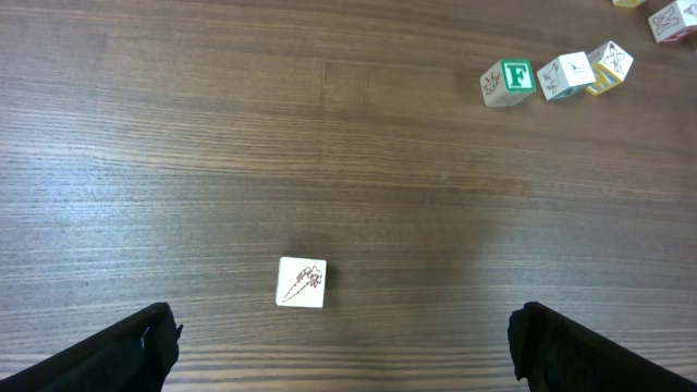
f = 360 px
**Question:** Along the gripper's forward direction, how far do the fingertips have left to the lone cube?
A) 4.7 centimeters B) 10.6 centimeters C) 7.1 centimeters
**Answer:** B)

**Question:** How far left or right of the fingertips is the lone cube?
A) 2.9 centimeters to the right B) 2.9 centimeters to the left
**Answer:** B)

